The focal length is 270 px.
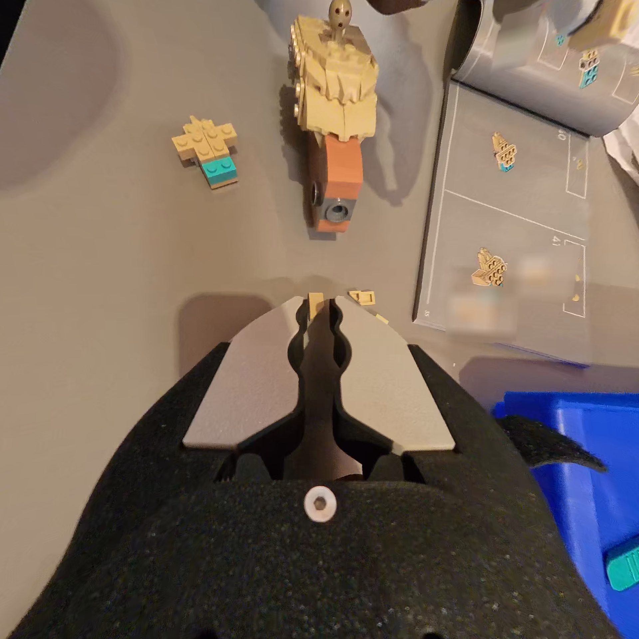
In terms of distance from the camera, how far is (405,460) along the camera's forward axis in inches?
2.45

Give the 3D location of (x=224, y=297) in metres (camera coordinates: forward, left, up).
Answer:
(0.143, 0.051, 0.012)

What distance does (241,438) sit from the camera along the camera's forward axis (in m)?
0.064

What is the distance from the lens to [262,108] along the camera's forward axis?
0.552 feet

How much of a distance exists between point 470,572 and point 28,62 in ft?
0.902

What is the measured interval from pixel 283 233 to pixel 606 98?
0.806ft

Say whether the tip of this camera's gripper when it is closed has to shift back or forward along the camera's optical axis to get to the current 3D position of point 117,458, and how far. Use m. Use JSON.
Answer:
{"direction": "back", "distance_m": 0.084}

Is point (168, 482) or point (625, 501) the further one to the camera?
point (625, 501)

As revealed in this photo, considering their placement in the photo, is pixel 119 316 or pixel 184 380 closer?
pixel 184 380

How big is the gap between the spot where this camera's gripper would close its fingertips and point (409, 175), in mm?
113

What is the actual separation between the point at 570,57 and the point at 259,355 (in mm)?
278

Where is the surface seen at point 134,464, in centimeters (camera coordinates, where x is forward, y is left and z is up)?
(5.9, 4.1, -3.2)

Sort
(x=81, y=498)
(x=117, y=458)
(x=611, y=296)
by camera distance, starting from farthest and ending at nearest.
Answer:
(x=611, y=296)
(x=81, y=498)
(x=117, y=458)

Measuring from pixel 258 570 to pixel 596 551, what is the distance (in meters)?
0.137

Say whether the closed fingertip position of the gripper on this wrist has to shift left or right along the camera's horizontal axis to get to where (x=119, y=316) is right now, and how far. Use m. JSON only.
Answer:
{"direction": "left", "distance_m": 0.098}

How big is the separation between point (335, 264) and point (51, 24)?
0.688ft

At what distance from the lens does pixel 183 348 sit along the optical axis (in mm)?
135

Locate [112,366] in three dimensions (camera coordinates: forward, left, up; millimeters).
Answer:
(127, 98, -22)

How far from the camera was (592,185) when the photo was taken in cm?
21.2

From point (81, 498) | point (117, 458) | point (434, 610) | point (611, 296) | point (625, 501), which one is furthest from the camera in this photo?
point (611, 296)

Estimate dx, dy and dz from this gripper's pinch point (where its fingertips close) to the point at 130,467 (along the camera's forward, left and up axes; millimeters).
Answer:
(-86, 41, -42)

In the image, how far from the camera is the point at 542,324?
0.176m

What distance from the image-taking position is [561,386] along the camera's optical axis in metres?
0.173

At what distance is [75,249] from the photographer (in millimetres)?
133

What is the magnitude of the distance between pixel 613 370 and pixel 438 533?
22.6 centimetres

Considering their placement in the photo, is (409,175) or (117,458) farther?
(409,175)

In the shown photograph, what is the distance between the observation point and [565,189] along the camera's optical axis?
0.660ft
